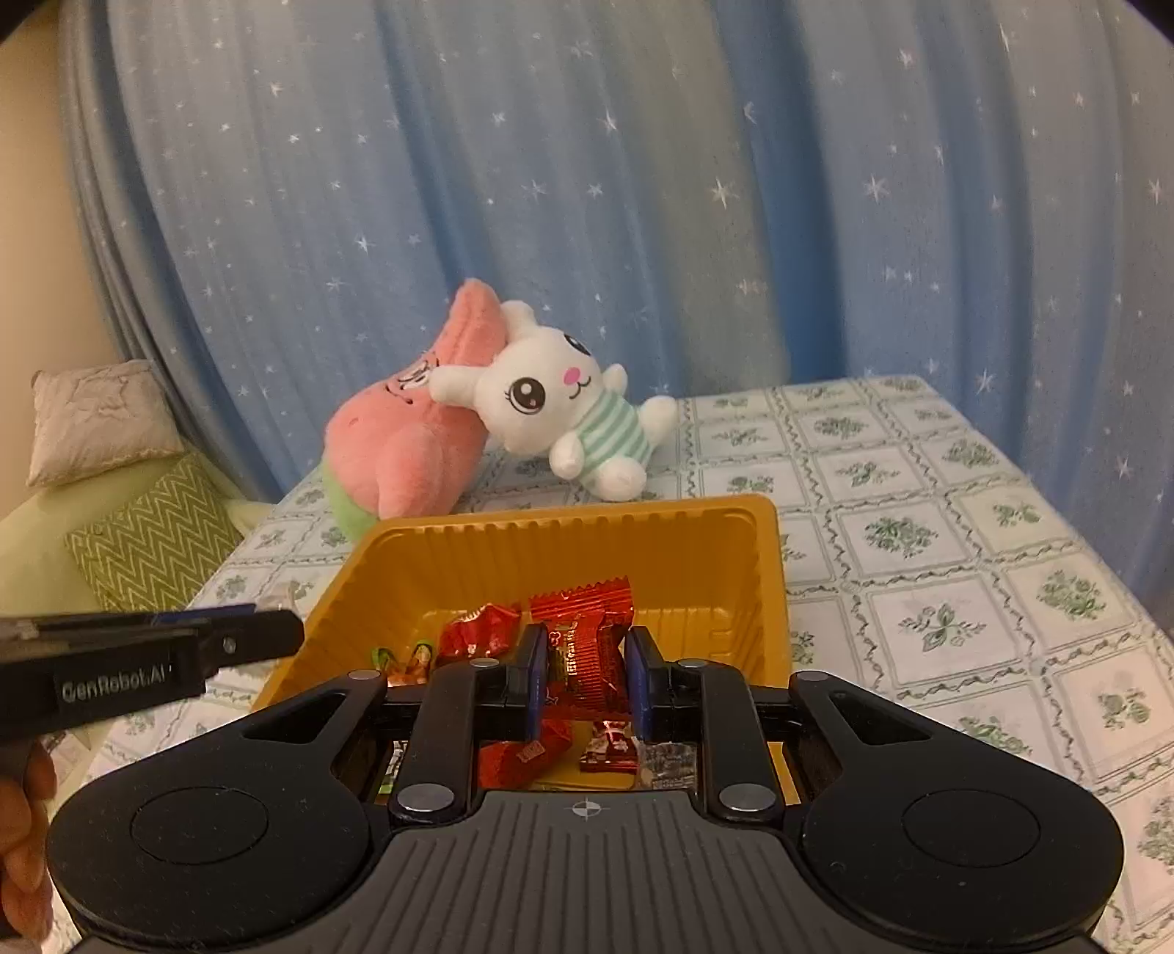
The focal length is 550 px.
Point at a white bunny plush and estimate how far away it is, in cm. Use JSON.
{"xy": [544, 395], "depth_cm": 41.0}
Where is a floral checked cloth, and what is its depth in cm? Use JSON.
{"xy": [939, 584], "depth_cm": 28.9}
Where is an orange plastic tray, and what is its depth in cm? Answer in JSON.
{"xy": [703, 564], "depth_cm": 31.3}
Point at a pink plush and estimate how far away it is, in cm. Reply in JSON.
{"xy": [401, 455], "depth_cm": 39.4}
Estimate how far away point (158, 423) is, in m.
1.011
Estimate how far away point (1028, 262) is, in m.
0.443
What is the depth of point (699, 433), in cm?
52.1
